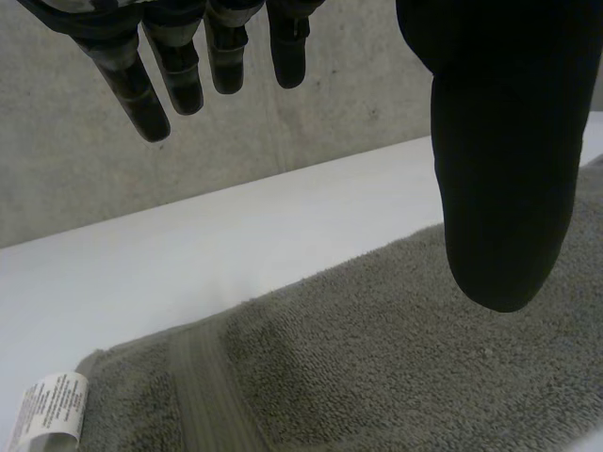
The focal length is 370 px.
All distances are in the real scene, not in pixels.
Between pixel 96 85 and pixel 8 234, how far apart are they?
284 millimetres

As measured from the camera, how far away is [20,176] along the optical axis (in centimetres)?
58.0

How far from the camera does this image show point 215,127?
660 millimetres

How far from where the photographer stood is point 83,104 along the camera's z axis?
1.900 ft

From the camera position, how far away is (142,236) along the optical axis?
1.756 feet

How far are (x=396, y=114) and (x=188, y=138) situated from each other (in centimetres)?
42.8

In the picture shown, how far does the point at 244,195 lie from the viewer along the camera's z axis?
64.0 centimetres

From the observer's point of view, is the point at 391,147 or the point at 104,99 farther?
the point at 391,147

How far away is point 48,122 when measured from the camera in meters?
0.571

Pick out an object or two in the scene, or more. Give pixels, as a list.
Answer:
- small white care label (46, 411)
- flat woven band (207, 386)

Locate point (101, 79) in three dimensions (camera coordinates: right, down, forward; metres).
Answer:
(-0.316, -0.236, 0.576)

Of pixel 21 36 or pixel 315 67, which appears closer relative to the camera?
pixel 21 36

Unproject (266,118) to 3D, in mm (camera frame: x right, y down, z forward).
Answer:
(-67, -206, 687)

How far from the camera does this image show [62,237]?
23.45 inches

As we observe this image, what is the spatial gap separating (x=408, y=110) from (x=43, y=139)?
0.677 meters

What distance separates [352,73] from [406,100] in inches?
5.47

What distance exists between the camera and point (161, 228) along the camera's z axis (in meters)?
0.555
